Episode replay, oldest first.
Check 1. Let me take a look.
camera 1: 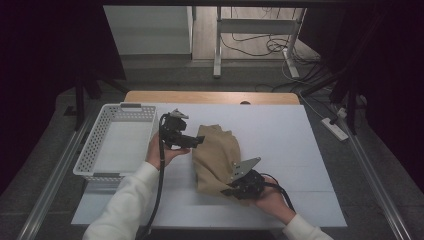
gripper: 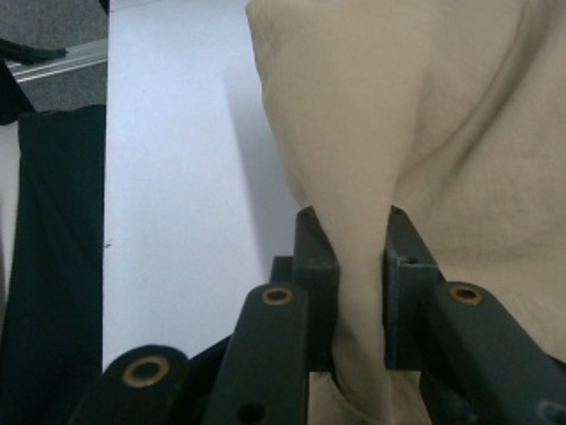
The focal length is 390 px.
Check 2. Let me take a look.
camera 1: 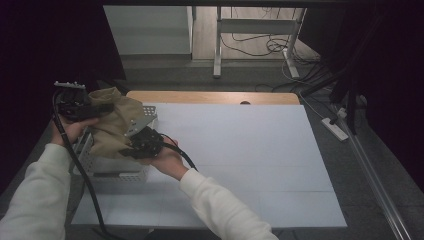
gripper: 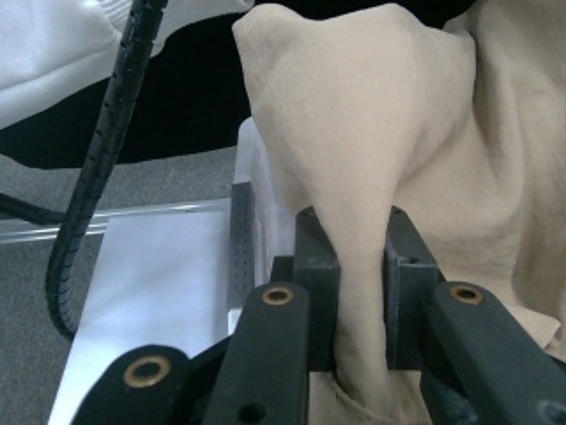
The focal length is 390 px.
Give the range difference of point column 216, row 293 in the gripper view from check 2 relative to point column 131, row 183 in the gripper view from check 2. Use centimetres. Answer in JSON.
{"answer_cm": -100}
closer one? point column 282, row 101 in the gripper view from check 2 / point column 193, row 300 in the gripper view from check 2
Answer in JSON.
{"answer": "point column 282, row 101 in the gripper view from check 2"}
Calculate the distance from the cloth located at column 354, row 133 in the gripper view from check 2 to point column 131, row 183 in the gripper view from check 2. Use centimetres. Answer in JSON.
{"answer_cm": 127}
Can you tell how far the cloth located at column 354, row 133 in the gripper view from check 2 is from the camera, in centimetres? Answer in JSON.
{"answer_cm": 9}
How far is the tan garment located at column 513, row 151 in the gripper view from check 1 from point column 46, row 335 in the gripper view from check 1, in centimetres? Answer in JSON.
{"answer_cm": 27}
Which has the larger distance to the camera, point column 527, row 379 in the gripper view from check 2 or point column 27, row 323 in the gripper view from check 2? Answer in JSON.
{"answer": "point column 27, row 323 in the gripper view from check 2"}
